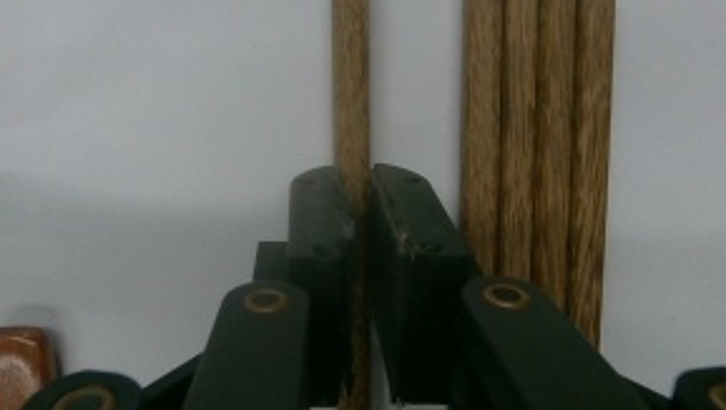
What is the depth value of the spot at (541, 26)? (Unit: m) 0.11
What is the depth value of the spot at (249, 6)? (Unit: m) 0.11
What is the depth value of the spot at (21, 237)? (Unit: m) 0.11
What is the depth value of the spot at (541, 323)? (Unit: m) 0.07
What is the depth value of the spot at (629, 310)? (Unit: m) 0.12
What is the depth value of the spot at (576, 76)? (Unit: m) 0.11
